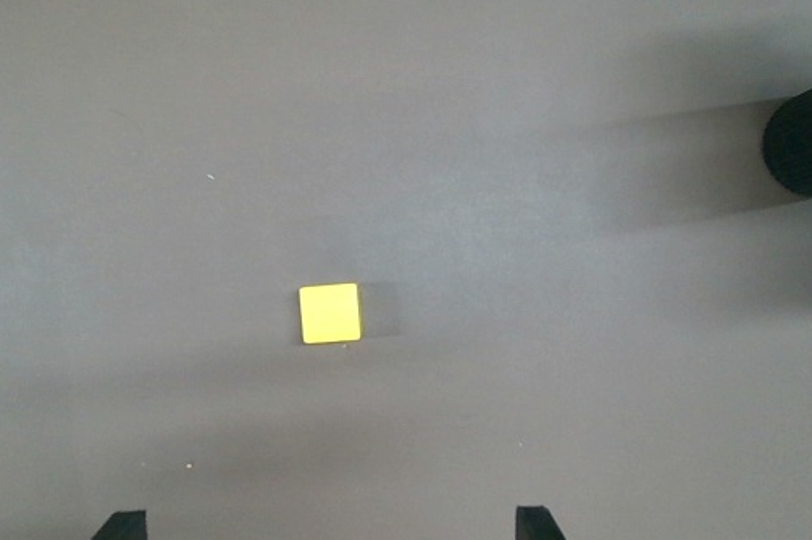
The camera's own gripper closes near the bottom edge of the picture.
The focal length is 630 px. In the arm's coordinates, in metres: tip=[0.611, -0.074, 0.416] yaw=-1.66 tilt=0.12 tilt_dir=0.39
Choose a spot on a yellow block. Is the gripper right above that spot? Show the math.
Yellow block: at (331, 321)
Going straight down, the gripper lands at: (383, 353)
Offset right in the image ≈ -0.043 m
Offset up in the image ≈ 0.033 m
Image right, in the arm's axes = (cos(yaw), sin(yaw)) = (cos(-1.66), sin(-1.66)) = (-0.089, -0.996)
Image up, in the arm's axes = (-sin(yaw), cos(yaw)) = (0.996, -0.089)
Move = offset right * image right + offset up * image up = -0.043 * (-0.089, -0.996) + 0.033 * (0.996, -0.089) = (0.037, 0.040) m
New position = tip + move = (0.611, -0.074) + (0.037, 0.040) = (0.648, -0.034) m
Length of the move = sqrt(0.037^2 + 0.040^2) = 0.054 m
Lined up (within 0.02 m)? 0.054 >= 0.02, so no
